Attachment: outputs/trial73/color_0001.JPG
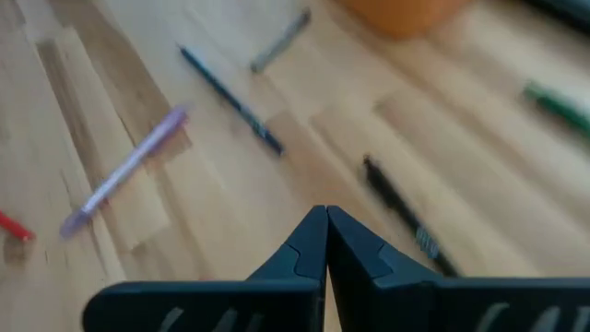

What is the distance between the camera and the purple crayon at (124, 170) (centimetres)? 24.1 centimeters
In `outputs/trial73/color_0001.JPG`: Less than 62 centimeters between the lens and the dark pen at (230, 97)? Yes
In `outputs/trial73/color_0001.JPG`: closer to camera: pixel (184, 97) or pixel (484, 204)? Pixel (484, 204)
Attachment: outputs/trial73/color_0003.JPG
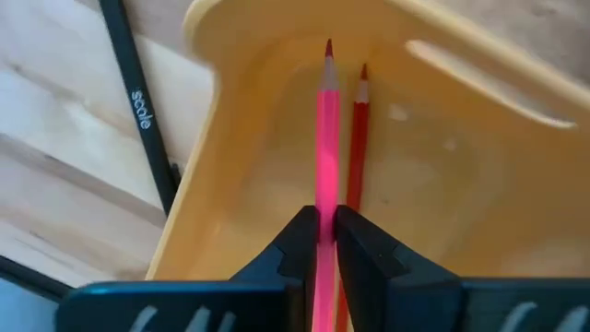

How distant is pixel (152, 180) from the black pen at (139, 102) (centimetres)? 4.7 centimeters
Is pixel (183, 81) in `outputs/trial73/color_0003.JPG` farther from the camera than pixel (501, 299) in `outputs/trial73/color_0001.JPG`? Yes
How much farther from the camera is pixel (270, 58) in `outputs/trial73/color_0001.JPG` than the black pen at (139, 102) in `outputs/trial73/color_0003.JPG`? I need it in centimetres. 13.4 centimeters
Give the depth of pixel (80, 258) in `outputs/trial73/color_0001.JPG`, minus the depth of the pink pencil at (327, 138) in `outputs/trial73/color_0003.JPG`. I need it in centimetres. 12.4 centimeters
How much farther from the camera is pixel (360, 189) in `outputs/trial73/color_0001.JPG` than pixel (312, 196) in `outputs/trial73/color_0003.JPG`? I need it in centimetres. 5.7 centimeters
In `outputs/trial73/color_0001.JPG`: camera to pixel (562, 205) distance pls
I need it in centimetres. 19.9 centimeters
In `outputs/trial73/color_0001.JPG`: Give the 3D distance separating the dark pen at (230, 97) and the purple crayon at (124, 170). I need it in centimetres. 10.6 centimeters
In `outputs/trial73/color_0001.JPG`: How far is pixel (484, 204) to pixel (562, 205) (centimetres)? 4.9 centimeters
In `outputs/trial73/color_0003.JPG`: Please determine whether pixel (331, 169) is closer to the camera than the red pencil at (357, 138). Yes
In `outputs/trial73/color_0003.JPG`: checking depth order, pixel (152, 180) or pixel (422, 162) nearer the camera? Pixel (422, 162)
